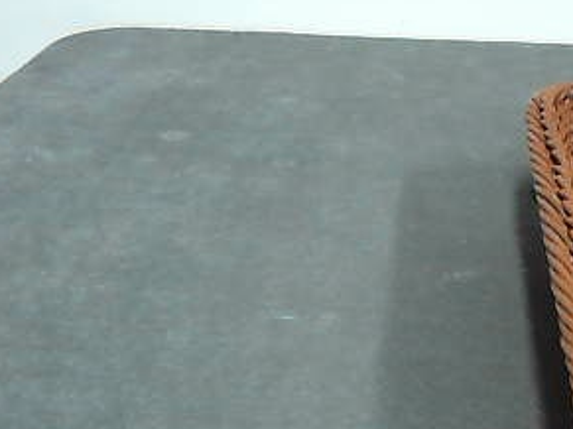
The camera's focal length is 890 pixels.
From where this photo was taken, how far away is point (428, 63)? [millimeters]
Around 658 millimeters.

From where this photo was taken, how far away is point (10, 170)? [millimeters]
Around 507 millimeters.

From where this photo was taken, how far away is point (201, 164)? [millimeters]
Around 508 millimeters.

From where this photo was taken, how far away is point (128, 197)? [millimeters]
Around 473 millimeters.

